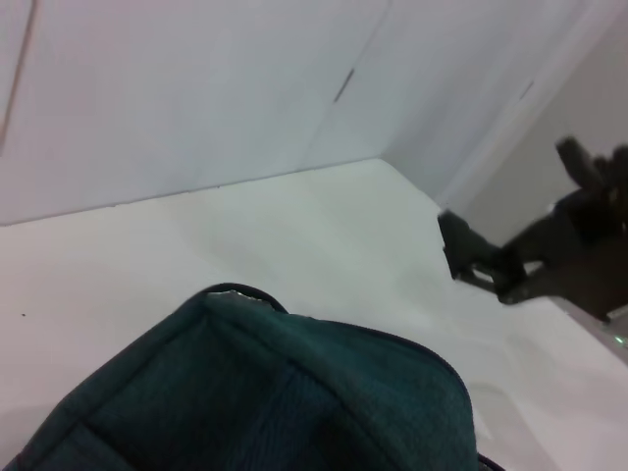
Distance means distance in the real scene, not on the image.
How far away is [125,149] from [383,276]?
1.009 ft

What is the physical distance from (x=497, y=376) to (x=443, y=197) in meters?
0.799

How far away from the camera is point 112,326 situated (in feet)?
1.351

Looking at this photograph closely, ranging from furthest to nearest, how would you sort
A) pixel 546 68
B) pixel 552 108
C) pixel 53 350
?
pixel 552 108
pixel 546 68
pixel 53 350

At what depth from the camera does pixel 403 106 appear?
81.2 centimetres

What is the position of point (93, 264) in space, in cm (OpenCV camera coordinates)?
(-15.9, 2.0, 44.6)

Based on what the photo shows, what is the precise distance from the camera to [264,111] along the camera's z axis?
568mm

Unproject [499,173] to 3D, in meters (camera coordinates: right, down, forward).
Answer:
(0.515, -0.172, 1.615)

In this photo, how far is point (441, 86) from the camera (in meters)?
0.858

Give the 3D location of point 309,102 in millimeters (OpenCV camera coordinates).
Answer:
(1, -139, 618)

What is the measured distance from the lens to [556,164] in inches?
60.91

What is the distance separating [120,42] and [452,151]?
86.2 cm

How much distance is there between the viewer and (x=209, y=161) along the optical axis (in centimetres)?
56.1

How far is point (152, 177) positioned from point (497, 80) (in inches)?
28.42

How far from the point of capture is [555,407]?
0.619 metres

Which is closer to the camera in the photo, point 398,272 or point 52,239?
point 52,239

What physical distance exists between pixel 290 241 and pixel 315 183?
0.146m

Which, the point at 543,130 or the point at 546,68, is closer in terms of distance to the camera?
the point at 546,68

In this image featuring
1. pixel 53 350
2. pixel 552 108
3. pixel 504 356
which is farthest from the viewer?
pixel 552 108

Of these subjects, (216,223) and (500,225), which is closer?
(216,223)

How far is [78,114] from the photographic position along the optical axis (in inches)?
16.02

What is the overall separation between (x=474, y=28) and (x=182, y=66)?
493mm

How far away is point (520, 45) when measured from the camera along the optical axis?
98.4cm
